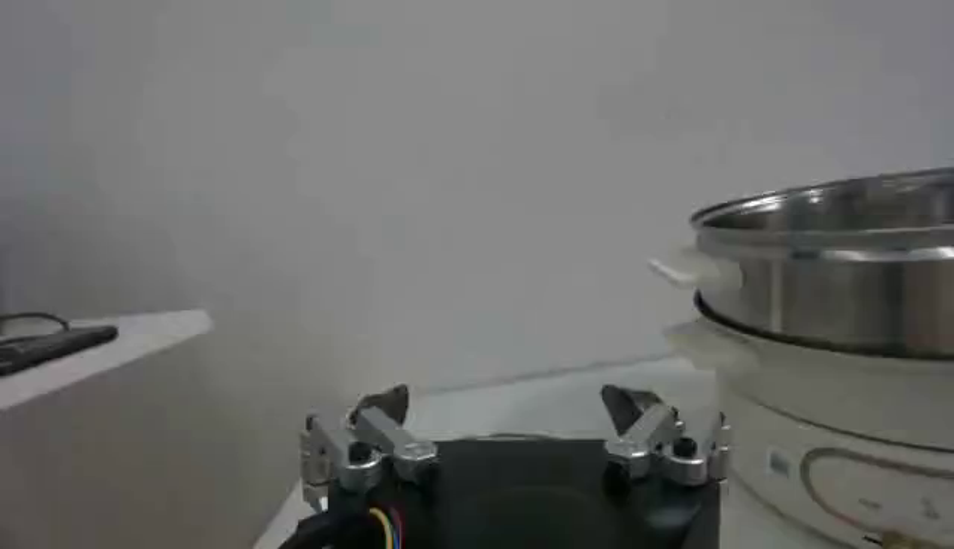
Looking through the camera, the white handle located at column 687, row 267 is about 36 centimeters away.
